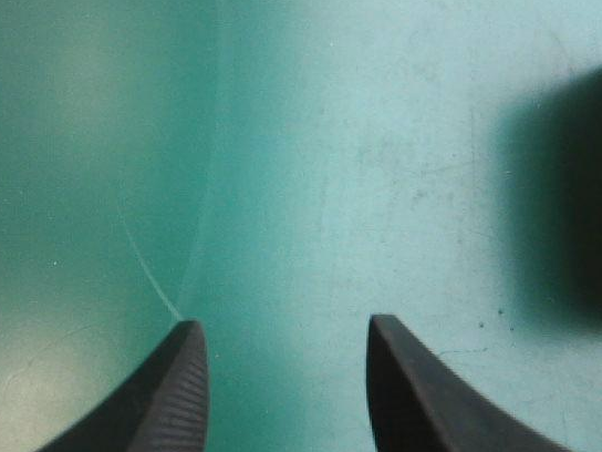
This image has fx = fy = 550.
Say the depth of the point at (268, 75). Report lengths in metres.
About 0.343 metres.

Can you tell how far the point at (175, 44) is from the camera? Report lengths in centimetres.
About 34.5 centimetres.

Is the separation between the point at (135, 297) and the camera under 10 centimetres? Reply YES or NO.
NO.

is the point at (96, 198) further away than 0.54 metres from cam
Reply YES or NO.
NO.

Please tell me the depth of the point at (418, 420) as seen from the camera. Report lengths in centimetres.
About 8.3 centimetres.

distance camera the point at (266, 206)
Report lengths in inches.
About 12.6 inches.

